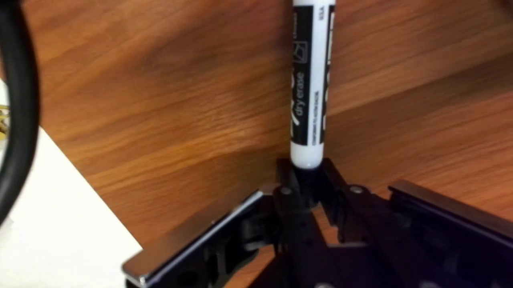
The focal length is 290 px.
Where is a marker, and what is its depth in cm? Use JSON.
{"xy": [305, 107], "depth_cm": 13.7}
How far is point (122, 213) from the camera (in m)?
0.202
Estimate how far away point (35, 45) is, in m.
0.146
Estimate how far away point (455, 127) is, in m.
0.171
